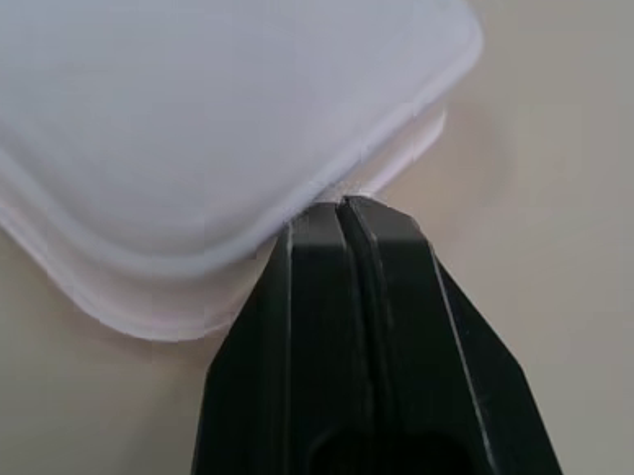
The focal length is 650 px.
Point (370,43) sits 10.6cm from the camera.
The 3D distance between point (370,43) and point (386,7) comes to 1.1cm.
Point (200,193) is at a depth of 8.7cm.
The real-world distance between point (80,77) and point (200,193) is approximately 2.6cm.
